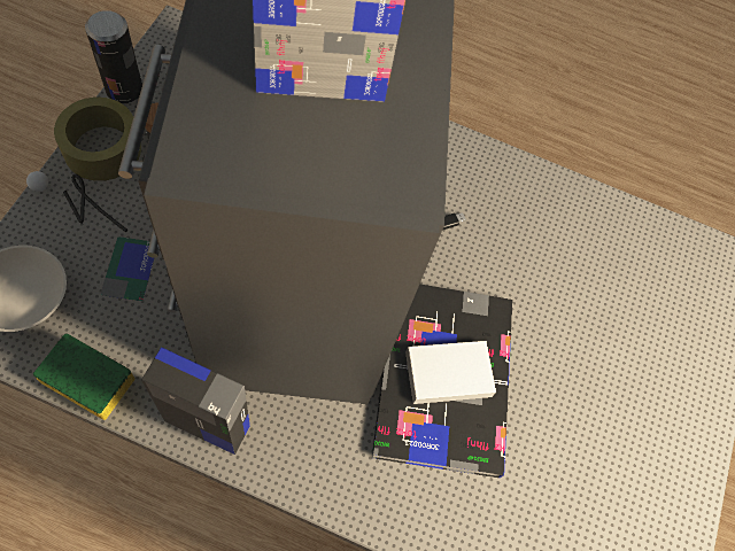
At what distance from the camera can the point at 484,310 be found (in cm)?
96.3

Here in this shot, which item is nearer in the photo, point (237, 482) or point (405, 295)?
point (405, 295)

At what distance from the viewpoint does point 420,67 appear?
571 mm

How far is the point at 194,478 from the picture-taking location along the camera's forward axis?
1.71 metres

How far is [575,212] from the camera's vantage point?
106.9cm

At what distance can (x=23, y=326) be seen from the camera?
887mm

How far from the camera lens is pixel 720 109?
2.38 metres

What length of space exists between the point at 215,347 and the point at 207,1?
349 mm

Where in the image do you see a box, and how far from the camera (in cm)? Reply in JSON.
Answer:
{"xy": [449, 372], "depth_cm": 89.6}

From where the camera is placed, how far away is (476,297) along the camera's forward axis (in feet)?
3.18

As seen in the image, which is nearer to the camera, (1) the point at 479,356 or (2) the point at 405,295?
(2) the point at 405,295

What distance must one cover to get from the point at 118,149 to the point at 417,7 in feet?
1.74

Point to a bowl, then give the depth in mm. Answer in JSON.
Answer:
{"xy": [16, 288], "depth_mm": 921}

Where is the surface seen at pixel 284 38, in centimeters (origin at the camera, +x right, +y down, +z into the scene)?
(-5.6, -16.0, 49.2)

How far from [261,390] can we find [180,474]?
3.029ft

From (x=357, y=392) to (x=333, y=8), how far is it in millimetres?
505

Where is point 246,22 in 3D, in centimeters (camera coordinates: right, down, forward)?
(-9.5, -19.8, 57.1)

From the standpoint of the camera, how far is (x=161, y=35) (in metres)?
1.12
